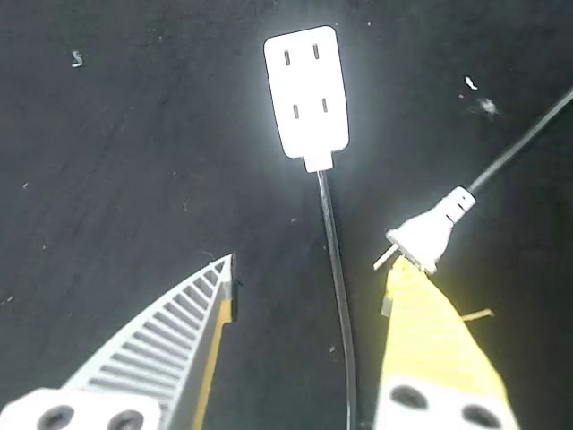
point (43, 85) compared to the white outlet socket at pixel (306, 90), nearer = white outlet socket at pixel (306, 90)
point (201, 313) vs point (127, 190) nearer camera = point (201, 313)
shallower of point (425, 404) and point (307, 331) = point (425, 404)
